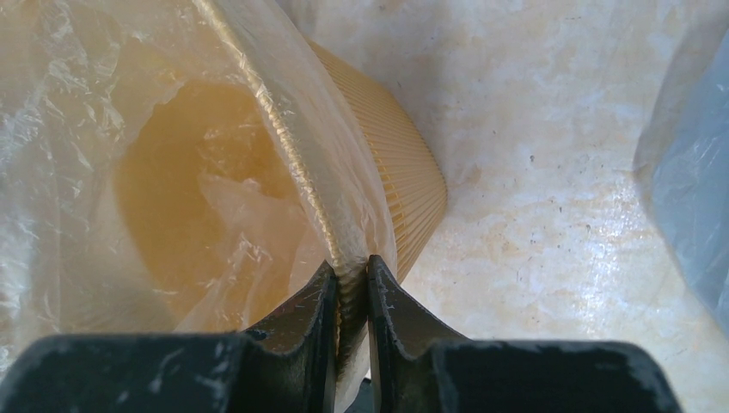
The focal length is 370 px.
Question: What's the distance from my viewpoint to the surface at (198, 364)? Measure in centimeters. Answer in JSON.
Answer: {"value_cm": 3.2}

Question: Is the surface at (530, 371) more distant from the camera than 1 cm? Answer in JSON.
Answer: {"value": true}

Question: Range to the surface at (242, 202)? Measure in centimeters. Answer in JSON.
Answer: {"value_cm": 29.4}

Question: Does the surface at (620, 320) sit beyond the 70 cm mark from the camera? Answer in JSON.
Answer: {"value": false}

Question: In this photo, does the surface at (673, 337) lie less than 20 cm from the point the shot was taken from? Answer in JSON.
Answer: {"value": false}

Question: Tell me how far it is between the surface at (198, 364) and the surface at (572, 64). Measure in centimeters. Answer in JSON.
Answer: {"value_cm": 39.7}

